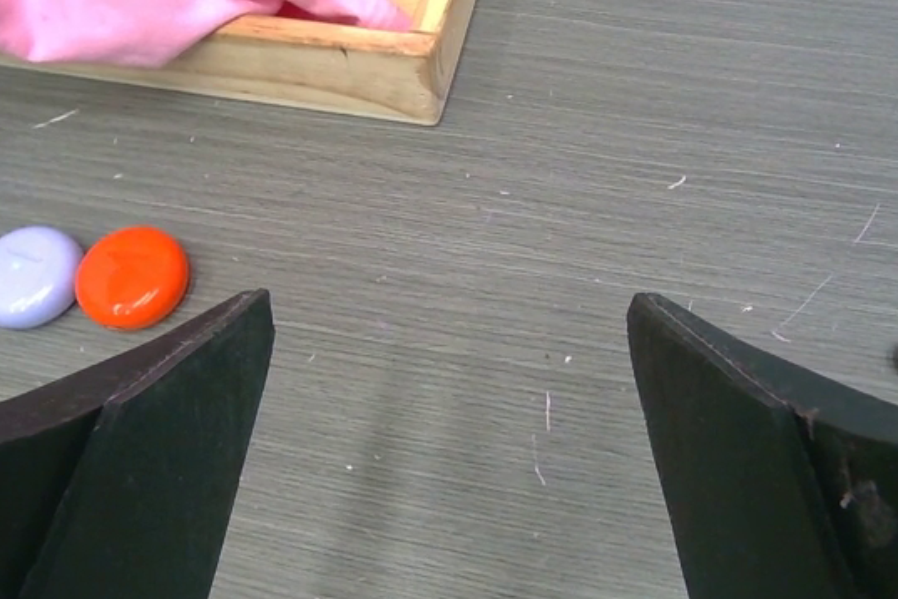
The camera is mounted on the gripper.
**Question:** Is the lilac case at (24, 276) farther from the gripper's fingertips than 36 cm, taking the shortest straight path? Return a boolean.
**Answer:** false

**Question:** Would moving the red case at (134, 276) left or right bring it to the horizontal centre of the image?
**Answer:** right

